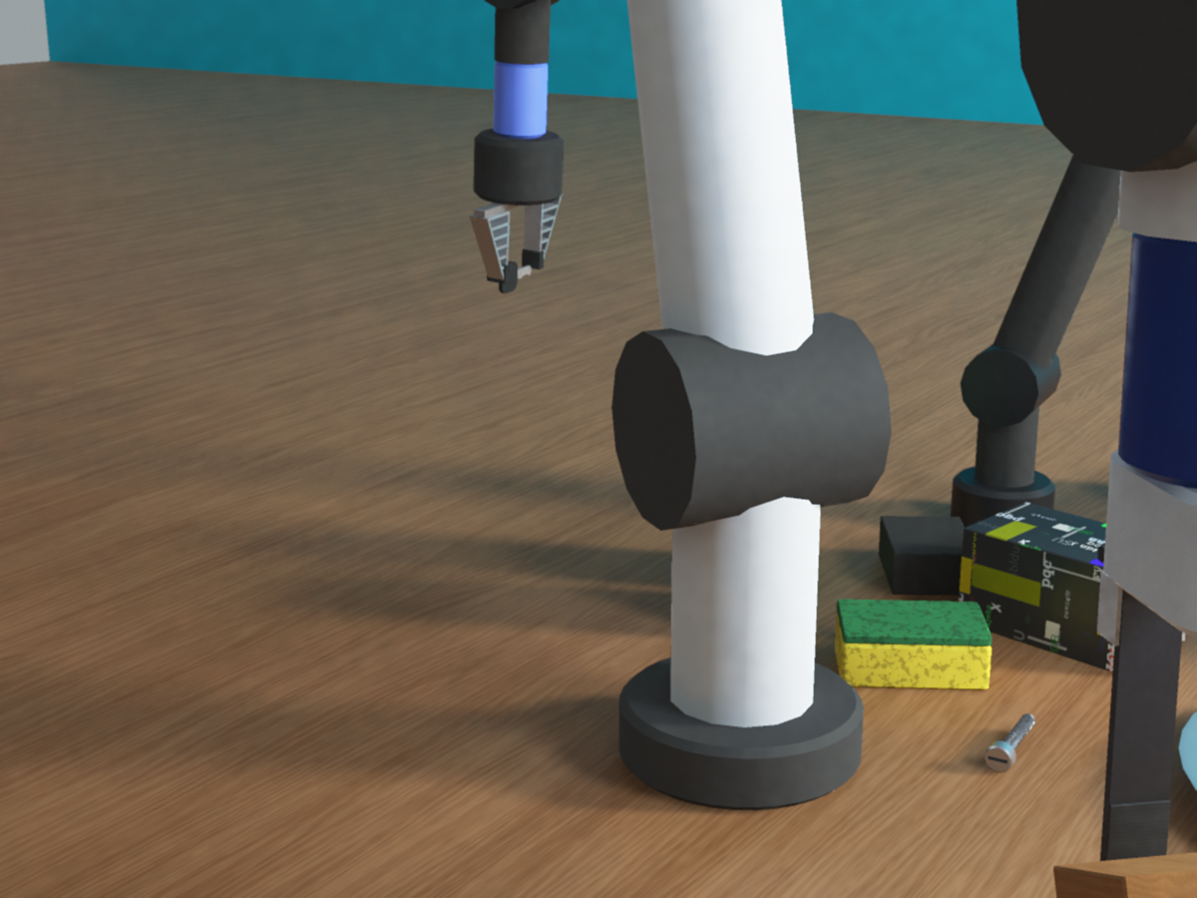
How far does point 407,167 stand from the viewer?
3.15 metres

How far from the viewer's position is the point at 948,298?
2037 millimetres

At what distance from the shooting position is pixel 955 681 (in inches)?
39.12

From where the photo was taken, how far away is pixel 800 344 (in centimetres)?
83.8

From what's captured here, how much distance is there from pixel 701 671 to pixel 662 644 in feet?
0.62

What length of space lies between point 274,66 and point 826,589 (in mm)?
4254

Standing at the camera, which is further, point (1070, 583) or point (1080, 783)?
point (1070, 583)

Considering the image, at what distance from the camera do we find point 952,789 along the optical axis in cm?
88.2

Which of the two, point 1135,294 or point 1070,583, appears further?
point 1070,583

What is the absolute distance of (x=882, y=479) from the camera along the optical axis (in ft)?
4.51

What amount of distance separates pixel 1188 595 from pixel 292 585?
0.74 metres

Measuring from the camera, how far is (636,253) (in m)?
2.32

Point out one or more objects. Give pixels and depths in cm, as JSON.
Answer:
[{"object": "bolt", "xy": [1005, 748], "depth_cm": 89.5}, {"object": "sponge", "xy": [913, 645], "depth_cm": 99.0}]

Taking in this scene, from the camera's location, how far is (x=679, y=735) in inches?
34.03

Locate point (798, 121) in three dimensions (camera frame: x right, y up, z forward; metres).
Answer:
(0.454, 0.744, 3.875)

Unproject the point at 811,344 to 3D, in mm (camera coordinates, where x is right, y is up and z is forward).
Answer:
(105, 51, 839)

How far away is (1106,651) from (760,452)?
327 mm

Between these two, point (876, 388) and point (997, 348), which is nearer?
point (876, 388)
